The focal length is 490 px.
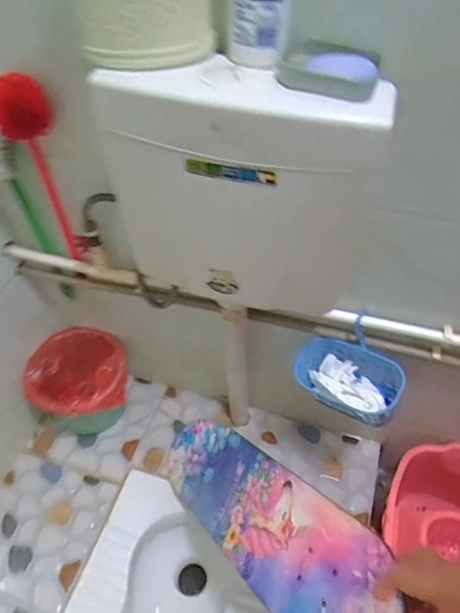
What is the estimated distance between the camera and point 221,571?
4.010ft

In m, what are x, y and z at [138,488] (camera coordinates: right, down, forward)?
(-0.223, 0.445, 1.191)

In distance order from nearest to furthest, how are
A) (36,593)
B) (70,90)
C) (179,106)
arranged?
(179,106) → (70,90) → (36,593)

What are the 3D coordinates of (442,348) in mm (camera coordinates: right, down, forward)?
(389, 77, 891)

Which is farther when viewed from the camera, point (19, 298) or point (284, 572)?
point (19, 298)

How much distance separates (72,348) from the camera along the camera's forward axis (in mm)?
1221

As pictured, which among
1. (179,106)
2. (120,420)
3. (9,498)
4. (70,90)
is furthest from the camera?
(120,420)

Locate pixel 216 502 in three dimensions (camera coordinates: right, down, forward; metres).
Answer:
(-0.028, 0.410, 1.018)

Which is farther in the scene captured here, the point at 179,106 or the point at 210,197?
the point at 210,197

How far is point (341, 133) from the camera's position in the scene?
52.2 centimetres

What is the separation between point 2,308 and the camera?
3.924ft

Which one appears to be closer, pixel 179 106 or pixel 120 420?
pixel 179 106

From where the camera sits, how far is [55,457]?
4.046 ft

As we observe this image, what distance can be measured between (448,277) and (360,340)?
20.2 centimetres

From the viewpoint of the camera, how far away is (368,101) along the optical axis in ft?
1.741

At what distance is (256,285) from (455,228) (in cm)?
30.5

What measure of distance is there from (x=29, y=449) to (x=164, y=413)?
353mm

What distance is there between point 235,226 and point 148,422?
2.544ft

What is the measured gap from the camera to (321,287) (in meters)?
0.801

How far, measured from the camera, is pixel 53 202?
0.890 meters

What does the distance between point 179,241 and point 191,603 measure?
3.111 ft

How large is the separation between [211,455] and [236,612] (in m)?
0.315

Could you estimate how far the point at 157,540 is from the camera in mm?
1252
